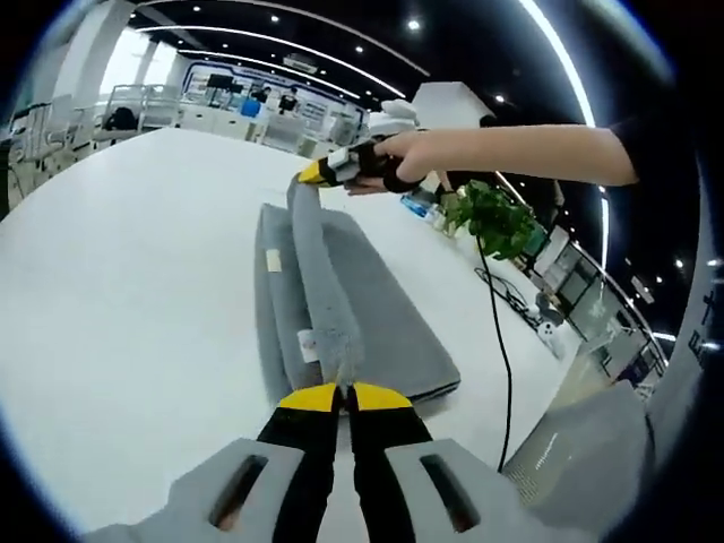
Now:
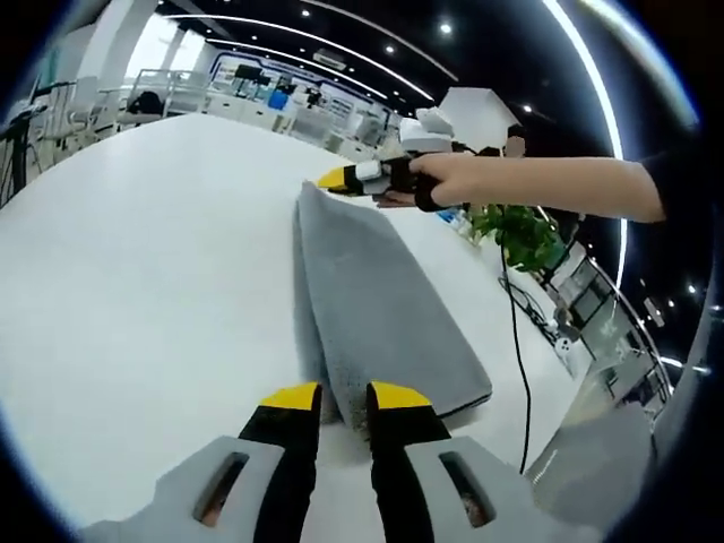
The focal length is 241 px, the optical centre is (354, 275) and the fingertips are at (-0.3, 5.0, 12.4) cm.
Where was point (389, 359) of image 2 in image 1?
[358, 357]
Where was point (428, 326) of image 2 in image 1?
[391, 319]
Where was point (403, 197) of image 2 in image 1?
[372, 182]
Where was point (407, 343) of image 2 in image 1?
[369, 337]
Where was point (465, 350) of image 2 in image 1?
[430, 340]
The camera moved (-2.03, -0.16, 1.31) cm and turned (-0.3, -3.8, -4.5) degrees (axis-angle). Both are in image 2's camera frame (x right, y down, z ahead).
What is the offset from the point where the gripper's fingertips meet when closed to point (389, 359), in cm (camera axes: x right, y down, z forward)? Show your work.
In image 1: (358, 357)
Lens distortion: too large to triangulate
Depth by eye ≈ 17.5 cm
Right of the camera ≈ 2.7 cm
Down from the camera ≈ 6.4 cm
Offset = (right, down, depth) − fingertips = (2.7, 6.4, 17.5) − (-0.3, 5.0, 12.4) = (3.0, 1.4, 5.1) cm
Between the fingers? no
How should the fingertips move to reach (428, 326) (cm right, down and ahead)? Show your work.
In image 1: (391, 319)
Lens distortion: too large to triangulate
Depth by eye ≈ 22.5 cm
Right of the camera ≈ 7.3 cm
Down from the camera ≈ 5.0 cm
Offset = (right, down, depth) − fingertips = (7.3, 5.0, 22.5) − (-0.3, 5.0, 12.4) = (7.6, 0.0, 10.1) cm
Between the fingers? no
